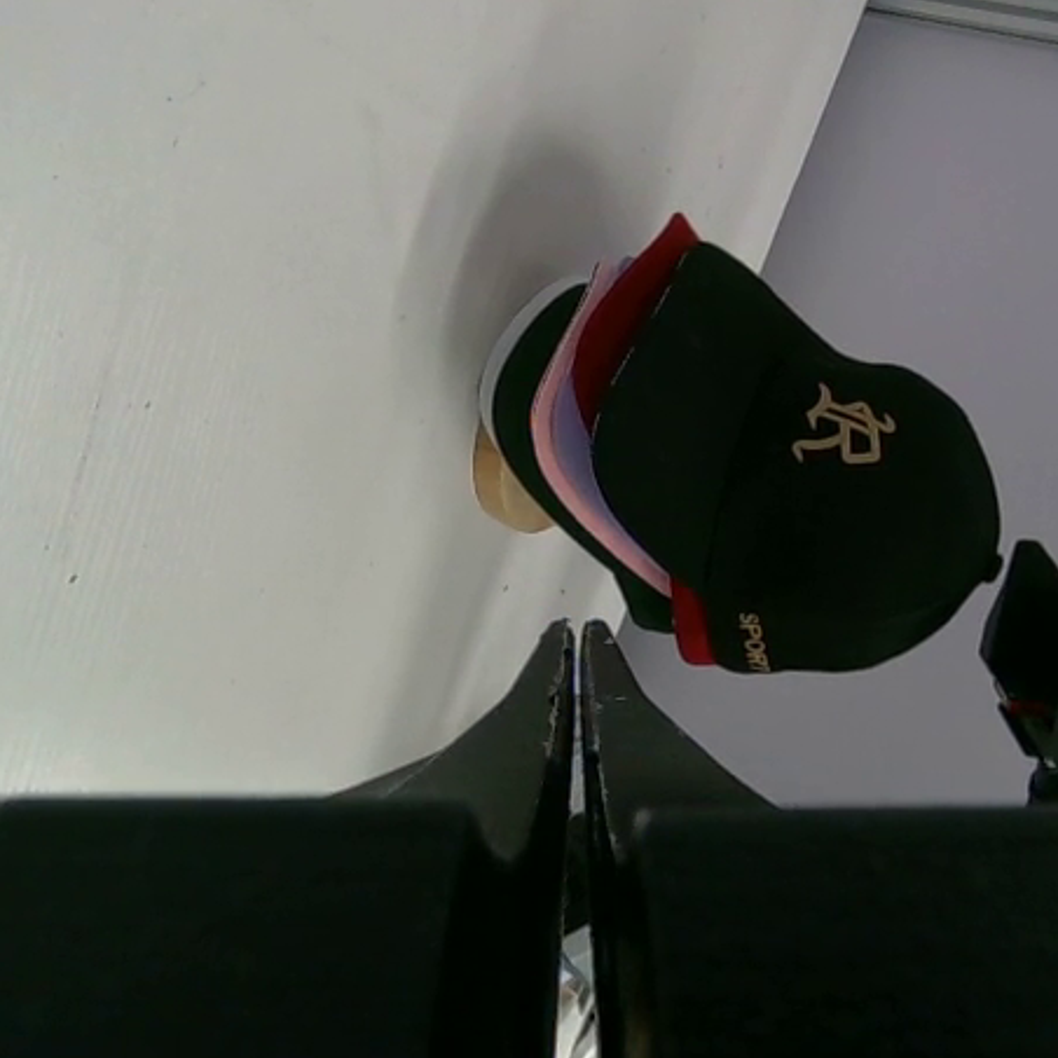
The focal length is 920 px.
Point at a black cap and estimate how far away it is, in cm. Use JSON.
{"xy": [806, 488], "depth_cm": 43.8}
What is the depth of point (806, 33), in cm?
71.9
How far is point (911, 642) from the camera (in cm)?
47.5
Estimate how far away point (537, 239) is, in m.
0.513
